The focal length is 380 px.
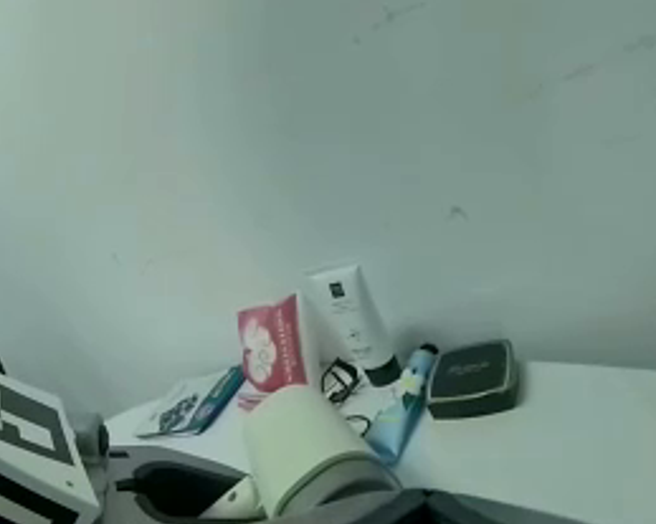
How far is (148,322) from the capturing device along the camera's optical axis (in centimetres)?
58.5

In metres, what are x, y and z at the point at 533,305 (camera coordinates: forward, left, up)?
(0.258, -0.153, -0.030)

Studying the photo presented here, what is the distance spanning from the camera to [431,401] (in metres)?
0.25

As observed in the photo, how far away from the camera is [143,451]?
226mm

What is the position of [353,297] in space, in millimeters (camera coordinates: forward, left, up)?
(303, -19, -28)

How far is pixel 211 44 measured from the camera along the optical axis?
0.32 metres

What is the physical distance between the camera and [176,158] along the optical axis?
40.2cm

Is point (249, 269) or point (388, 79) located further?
point (249, 269)

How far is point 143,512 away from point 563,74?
0.34m

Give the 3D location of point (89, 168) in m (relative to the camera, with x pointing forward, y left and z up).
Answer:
(0.503, 0.324, 0.129)

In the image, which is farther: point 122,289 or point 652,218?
point 122,289

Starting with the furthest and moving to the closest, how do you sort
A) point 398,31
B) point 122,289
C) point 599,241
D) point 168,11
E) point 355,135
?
point 122,289 > point 168,11 > point 355,135 > point 398,31 > point 599,241

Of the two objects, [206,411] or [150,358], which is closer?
[206,411]

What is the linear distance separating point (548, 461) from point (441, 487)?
0.217 ft

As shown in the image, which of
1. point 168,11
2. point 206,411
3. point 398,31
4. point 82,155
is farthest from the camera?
point 82,155

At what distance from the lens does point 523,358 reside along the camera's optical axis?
0.28 metres

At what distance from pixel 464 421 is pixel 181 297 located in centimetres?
39.6

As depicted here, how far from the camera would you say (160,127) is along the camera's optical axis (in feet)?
1.30

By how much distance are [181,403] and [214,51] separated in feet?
1.32

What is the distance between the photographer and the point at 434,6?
22.0 cm

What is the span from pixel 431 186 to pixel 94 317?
0.69m

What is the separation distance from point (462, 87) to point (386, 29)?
6.6 cm

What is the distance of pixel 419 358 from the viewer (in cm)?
30.0
